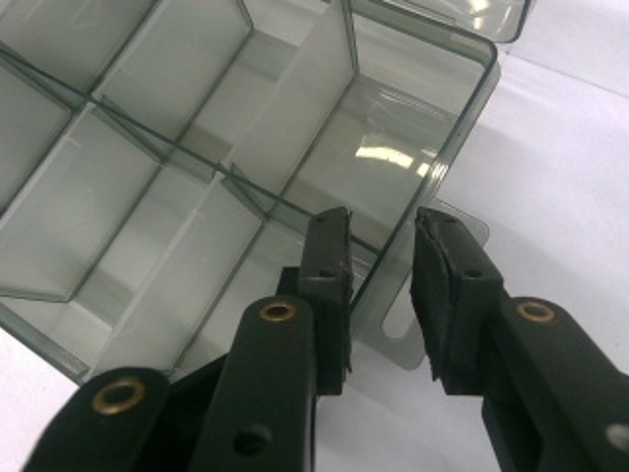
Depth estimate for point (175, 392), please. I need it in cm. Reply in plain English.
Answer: Estimated at 6.3cm.
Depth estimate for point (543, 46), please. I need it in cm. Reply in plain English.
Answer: Estimated at 15.0cm.
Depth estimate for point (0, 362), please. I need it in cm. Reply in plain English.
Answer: Estimated at 16.1cm.
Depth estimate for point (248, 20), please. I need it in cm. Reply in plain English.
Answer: Estimated at 16.8cm.
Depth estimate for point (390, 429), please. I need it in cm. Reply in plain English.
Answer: Estimated at 13.0cm.
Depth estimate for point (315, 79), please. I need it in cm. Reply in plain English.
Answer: Estimated at 13.4cm.
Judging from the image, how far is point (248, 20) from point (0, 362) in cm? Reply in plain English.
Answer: About 15.6cm.
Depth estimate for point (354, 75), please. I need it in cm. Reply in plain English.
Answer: About 15.9cm from the camera.
